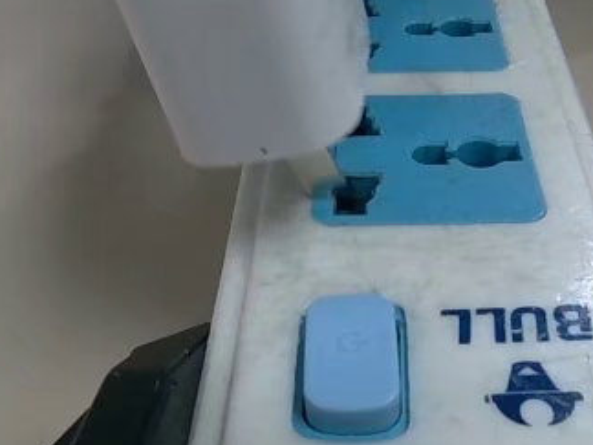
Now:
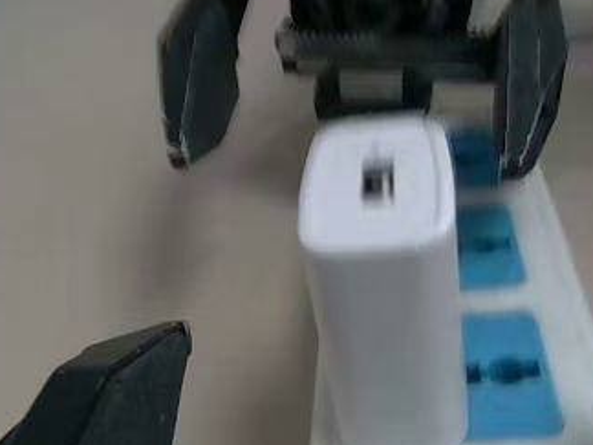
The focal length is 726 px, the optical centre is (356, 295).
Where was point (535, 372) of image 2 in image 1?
[514, 157]
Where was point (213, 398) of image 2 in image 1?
[129, 205]
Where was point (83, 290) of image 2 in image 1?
out of view
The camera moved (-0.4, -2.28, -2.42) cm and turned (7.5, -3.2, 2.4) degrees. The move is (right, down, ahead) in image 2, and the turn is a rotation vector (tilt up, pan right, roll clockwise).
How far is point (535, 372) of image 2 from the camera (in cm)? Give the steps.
Match in image 1: (514, 157)
Lens distortion: small
Without the rotation = (514, 157) rotated by (-7.5, 3.2, -2.4) degrees = (550, 245)
Disparity in y = 245 - 372 = -127 px
Pixels from centre = 245 - 295 = -50 px
Depth = (focal length · move down - pixels from centre · move ahead) / disparity = (726 · (-2.28) - (-50) · (-2.42)) / (-127) = (-1655.28 - 121) / (-127) = -1776.28 / (-127) = 14.0 cm
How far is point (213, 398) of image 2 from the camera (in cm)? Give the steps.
Match in image 1: (129, 205)
Lens distortion: small
Without the rotation = (129, 205) rotated by (-7.5, 3.2, -2.4) degrees = (173, 310)
Disparity in y = 310 - 398 = -88 px
Pixels from centre = 310 - 295 = 15 px
Depth = (focal length · move down - pixels from centre · move ahead) / disparity = (726 · (-2.28) - 15 · (-2.42)) / (-88) = (-1655.28 - (-36.3)) / (-88) = -1618.98 / (-88) = 18.4 cm
